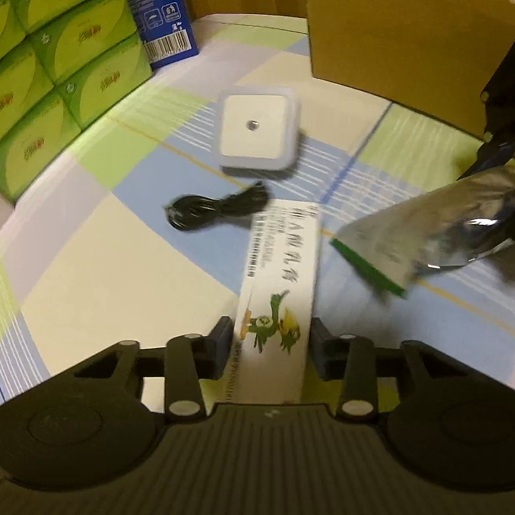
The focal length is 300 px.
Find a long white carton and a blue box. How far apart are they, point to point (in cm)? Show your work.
Long white carton: at (281, 288), depth ≈ 15.7 cm
Blue box: at (166, 31), depth ≈ 31.2 cm
Gap across the image ≈ 36.4 cm
Depth gap = 31.2 - 15.7 = 15.5 cm
Distance = sqrt(gap across the image^2 + depth gap^2) = sqrt(36.4^2 + 15.5^2) = 39.6 cm
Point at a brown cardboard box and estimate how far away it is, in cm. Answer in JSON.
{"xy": [415, 52], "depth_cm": 19.4}
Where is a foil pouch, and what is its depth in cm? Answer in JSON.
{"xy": [435, 234], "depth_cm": 14.2}
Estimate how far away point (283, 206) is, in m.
0.187
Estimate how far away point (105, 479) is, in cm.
3.4
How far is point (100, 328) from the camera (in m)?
0.181
